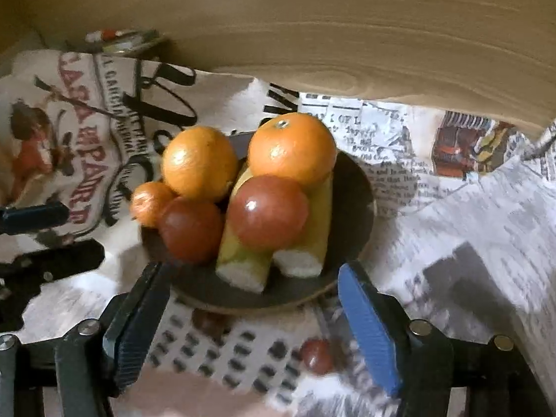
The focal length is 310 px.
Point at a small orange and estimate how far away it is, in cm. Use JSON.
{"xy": [152, 203], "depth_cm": 23.0}
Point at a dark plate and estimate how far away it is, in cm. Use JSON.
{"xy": [353, 205], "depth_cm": 23.6}
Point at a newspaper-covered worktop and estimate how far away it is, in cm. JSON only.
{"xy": [510, 235], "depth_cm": 19.9}
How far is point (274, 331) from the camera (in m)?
0.186
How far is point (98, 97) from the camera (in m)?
0.296
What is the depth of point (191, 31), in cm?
33.5
